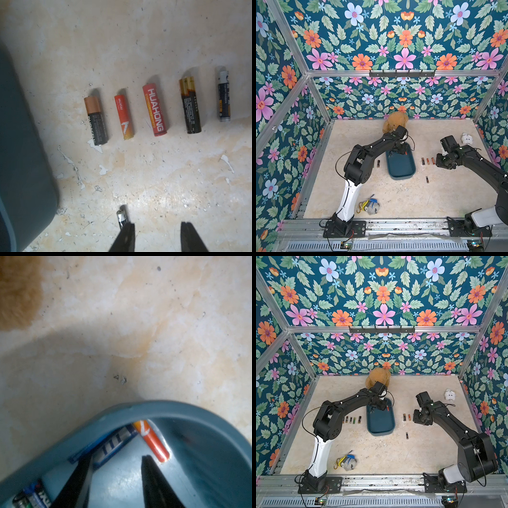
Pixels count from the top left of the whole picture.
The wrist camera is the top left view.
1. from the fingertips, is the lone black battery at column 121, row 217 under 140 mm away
Yes.
